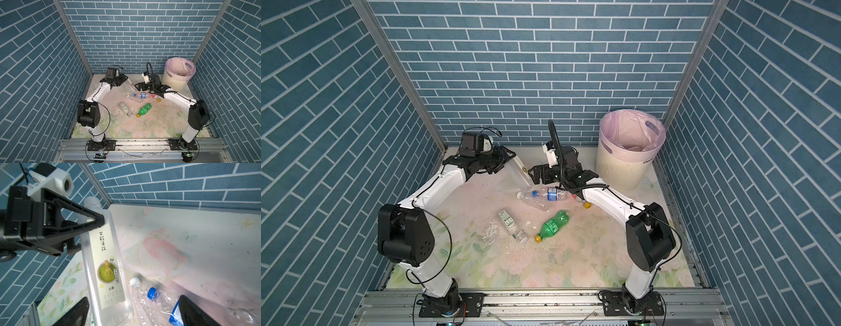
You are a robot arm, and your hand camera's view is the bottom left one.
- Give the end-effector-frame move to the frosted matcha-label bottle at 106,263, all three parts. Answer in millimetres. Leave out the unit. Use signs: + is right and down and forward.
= -37, -8, 50
